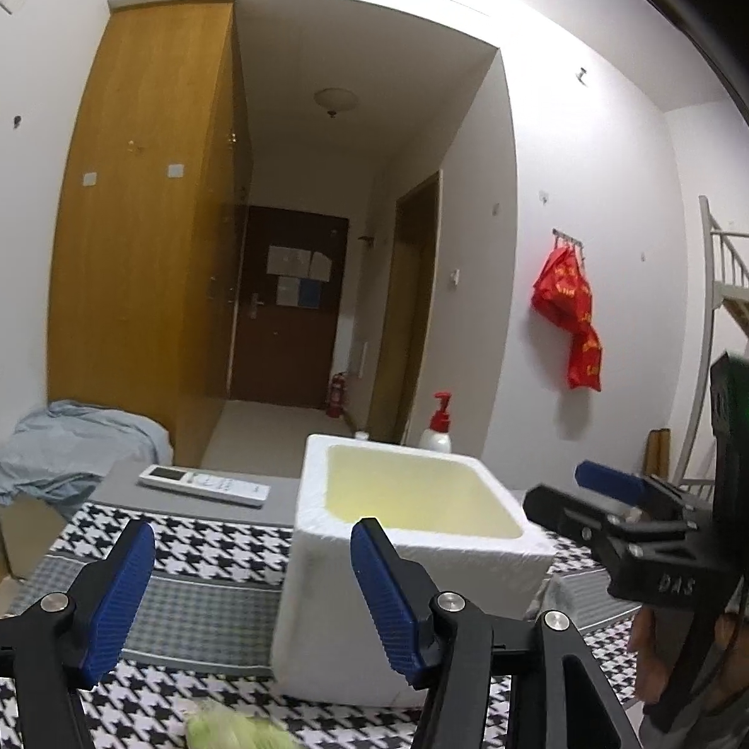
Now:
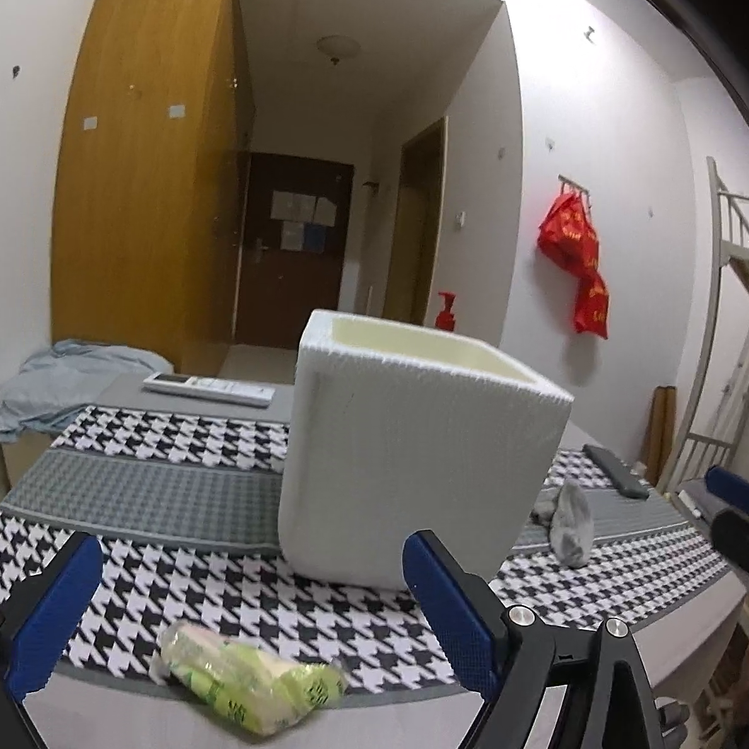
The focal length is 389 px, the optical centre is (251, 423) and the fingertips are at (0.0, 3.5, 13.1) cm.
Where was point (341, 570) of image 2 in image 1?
[329, 692]
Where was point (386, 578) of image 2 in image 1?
[371, 697]
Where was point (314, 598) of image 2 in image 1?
[303, 717]
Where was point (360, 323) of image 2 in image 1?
[354, 450]
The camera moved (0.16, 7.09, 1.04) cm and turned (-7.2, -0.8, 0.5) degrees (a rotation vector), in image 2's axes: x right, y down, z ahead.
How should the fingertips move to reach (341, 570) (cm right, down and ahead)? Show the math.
In image 1: (329, 692)
Lens distortion: too large to triangulate
Estimated depth ~ 24.8 cm
Right of the camera ~ 6.2 cm
Down from the camera ~ 10.0 cm
From the fingertips = (right, down, depth) - fingertips = (6.2, 10.0, 24.8) - (0.0, 3.5, 13.1) = (6.2, 6.5, 11.7) cm
If I closed now, would that point be between the fingertips? no
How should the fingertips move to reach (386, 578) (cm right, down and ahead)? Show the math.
In image 1: (371, 697)
Lens distortion: too large to triangulate
Estimated depth ~ 24.5 cm
Right of the camera ~ 9.5 cm
Down from the camera ~ 10.8 cm
From the fingertips = (right, down, depth) - fingertips = (9.5, 10.8, 24.5) - (0.0, 3.5, 13.1) = (9.5, 7.3, 11.4) cm
If I closed now, would that point be between the fingertips? no
